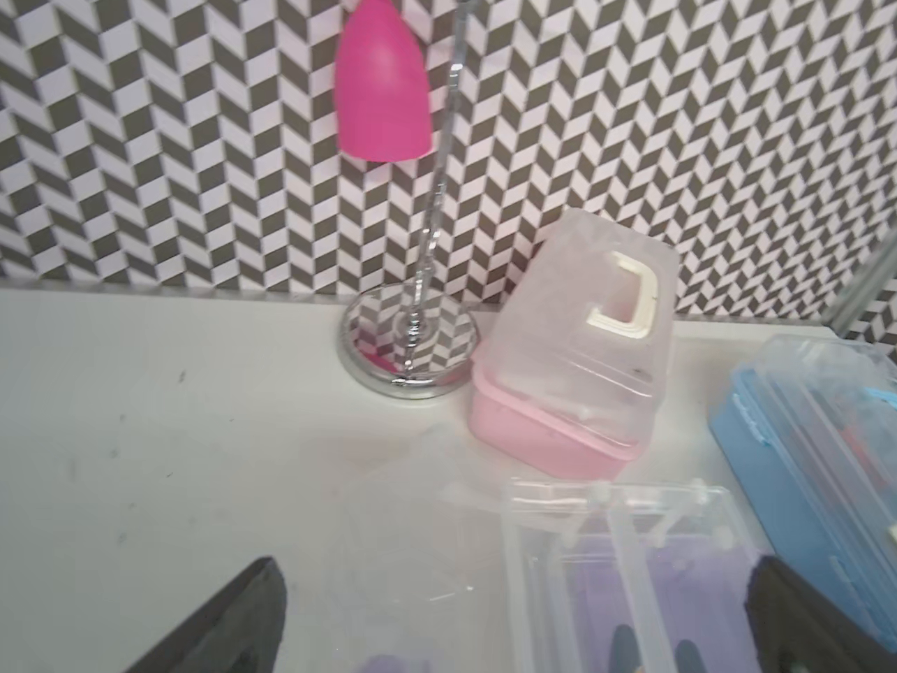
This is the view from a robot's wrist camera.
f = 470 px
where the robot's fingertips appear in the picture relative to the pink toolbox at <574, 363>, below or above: below
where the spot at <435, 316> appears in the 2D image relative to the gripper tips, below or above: above
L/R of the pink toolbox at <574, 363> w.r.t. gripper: right
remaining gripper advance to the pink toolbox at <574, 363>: 23.8 centimetres
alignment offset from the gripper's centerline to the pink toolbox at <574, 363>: 7.0 centimetres right, then 12.0 centimetres down
